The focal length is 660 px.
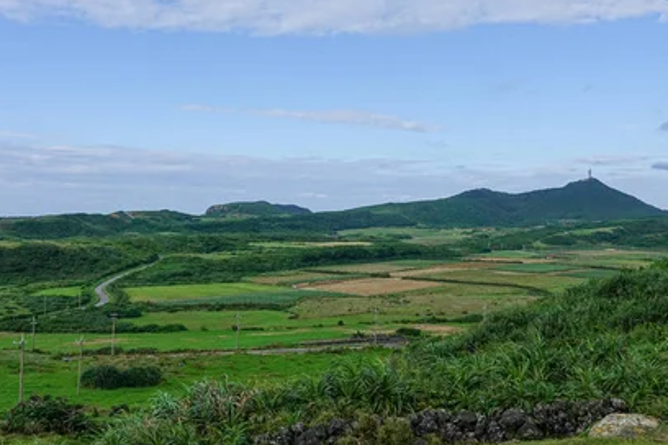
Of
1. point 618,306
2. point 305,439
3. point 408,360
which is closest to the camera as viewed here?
point 305,439

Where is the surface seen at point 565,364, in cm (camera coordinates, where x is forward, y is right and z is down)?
(1655, 571, 351)

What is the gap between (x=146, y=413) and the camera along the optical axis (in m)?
15.0

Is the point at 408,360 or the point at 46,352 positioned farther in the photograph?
the point at 46,352

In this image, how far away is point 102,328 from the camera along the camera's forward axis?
241 ft

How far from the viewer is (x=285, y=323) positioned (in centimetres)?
7443

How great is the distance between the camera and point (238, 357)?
2042 inches

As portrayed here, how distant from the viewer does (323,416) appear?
44.6ft

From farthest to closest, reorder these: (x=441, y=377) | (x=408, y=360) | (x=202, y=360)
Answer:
(x=202, y=360)
(x=408, y=360)
(x=441, y=377)

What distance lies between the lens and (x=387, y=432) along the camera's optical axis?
12.9 m

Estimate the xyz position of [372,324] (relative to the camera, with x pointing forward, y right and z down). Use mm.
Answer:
(71266, 4097, 11035)

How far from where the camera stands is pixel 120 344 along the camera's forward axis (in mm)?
61908

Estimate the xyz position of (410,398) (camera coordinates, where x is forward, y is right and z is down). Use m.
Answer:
(14.73, 1.68, 3.91)

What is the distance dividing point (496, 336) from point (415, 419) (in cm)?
1358

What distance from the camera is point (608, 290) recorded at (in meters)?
27.8

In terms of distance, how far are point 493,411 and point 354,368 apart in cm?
327

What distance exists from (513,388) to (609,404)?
1968 millimetres

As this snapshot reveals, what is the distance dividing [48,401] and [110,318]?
4886 cm

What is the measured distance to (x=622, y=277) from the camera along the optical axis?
2796 centimetres

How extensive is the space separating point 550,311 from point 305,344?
3606 centimetres

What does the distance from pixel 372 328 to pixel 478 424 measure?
55423 mm

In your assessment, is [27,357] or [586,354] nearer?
[586,354]
